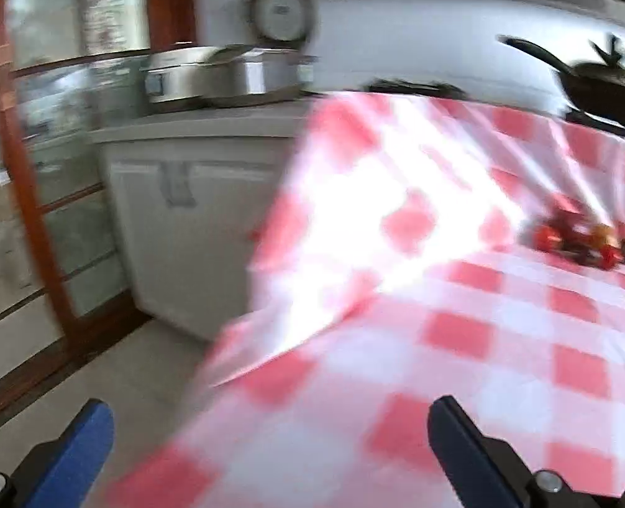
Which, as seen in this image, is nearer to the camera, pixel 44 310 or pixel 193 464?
pixel 193 464

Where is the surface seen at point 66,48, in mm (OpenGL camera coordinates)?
(-858, 786, -1042)

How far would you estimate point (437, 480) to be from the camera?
0.176m

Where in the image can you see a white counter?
[186, 125]

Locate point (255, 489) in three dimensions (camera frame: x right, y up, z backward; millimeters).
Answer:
(-28, -123, -173)

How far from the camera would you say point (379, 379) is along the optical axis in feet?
0.824

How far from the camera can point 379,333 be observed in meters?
0.298

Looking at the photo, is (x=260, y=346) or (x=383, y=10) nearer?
(x=260, y=346)

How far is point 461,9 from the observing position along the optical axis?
0.896 m

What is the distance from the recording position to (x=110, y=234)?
1368 mm

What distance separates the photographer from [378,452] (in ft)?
0.644

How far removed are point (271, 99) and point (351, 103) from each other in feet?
2.670

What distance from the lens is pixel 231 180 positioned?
0.858 m

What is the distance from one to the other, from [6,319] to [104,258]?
77.9cm

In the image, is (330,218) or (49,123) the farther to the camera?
(49,123)

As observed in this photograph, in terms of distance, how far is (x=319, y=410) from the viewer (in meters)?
0.227

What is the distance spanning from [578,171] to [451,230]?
256 millimetres

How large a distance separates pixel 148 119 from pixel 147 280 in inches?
22.14
